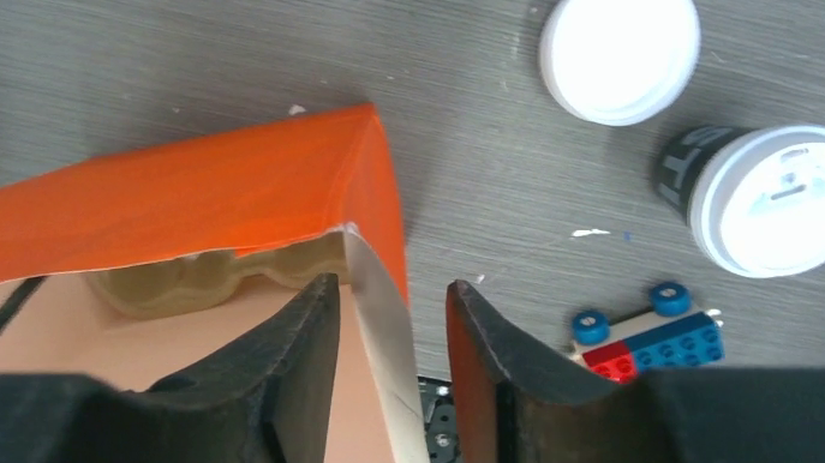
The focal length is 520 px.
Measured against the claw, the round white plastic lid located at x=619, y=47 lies right.
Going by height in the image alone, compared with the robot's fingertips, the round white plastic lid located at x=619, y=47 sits higher.
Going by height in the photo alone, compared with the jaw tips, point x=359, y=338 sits lower.
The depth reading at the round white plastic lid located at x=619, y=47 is 322 mm.
